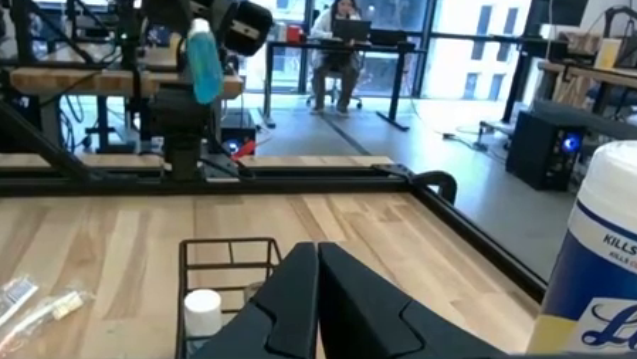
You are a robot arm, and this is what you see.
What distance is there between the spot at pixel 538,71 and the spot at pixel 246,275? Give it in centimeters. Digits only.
400.1
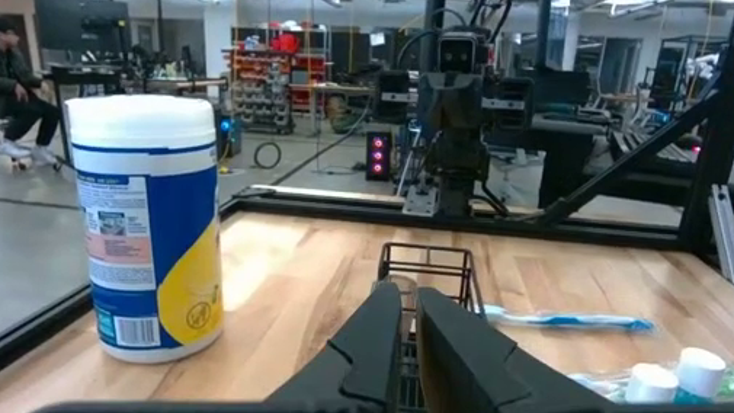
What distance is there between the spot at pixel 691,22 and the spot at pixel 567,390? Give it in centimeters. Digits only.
512.1
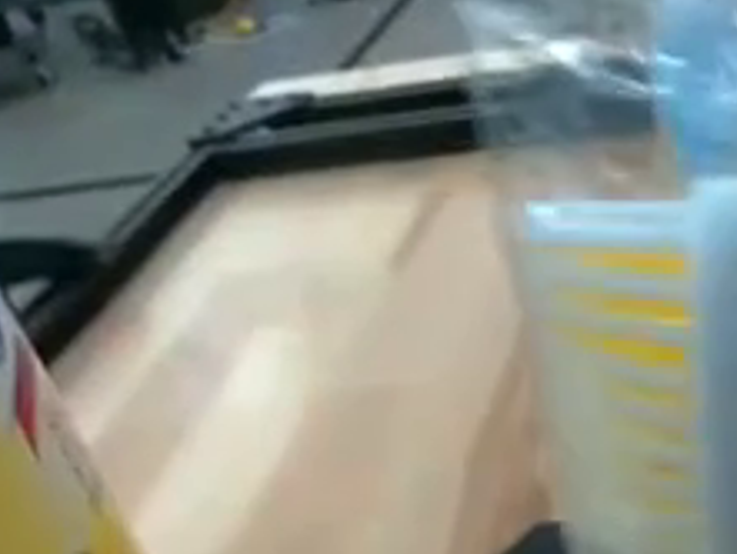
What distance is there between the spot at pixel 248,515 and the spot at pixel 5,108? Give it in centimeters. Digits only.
395.9
